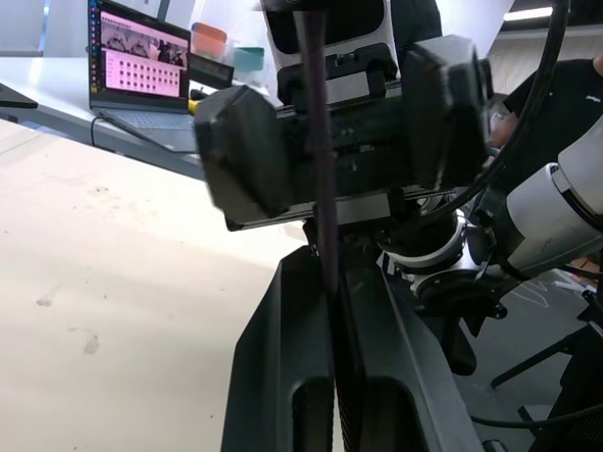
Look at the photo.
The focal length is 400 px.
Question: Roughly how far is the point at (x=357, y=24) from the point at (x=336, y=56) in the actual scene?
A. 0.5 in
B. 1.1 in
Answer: A

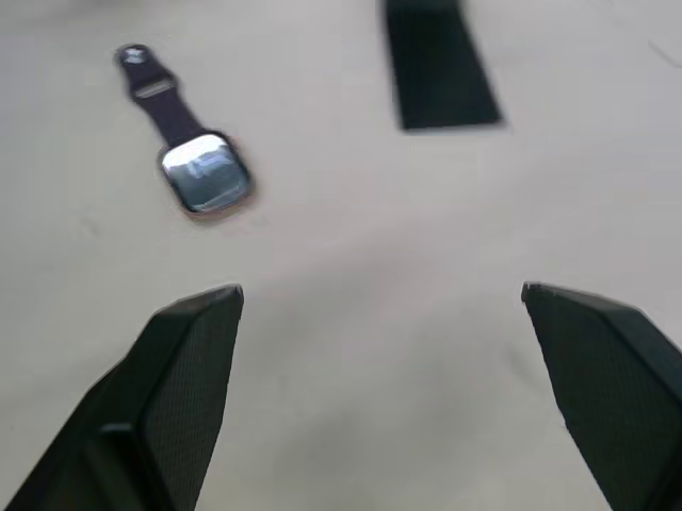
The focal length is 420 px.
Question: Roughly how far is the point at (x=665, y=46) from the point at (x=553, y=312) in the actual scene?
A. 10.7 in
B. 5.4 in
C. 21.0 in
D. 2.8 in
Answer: A

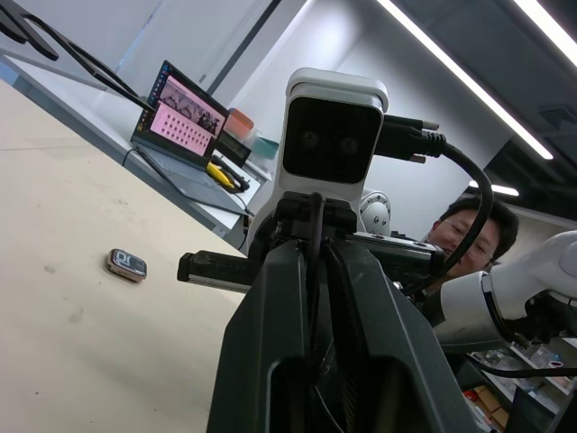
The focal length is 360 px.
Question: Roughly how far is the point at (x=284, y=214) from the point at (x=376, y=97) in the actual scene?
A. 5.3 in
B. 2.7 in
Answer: B

